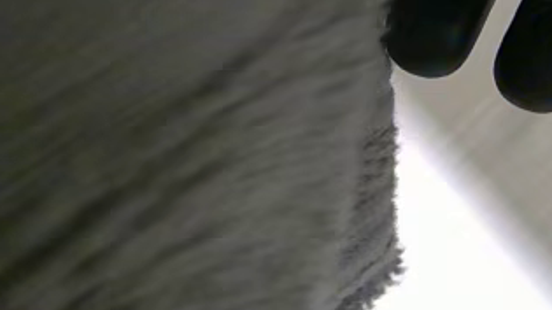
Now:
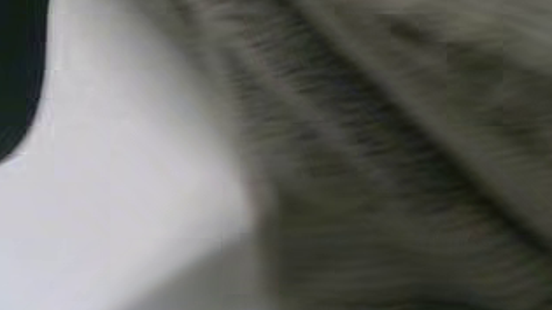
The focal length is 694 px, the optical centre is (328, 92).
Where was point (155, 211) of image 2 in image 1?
out of view
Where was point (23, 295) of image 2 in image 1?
out of view
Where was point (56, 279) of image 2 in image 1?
out of view
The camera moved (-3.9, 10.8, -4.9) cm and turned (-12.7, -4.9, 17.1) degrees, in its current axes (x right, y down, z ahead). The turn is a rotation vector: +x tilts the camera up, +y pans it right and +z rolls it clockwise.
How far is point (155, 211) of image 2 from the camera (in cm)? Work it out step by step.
Match in image 1: out of view, so can't triangulate
Depth by eye ≈ 33.7 cm
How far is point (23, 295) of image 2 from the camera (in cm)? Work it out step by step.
Match in image 1: out of view, so can't triangulate
Depth by eye ≈ 29.8 cm
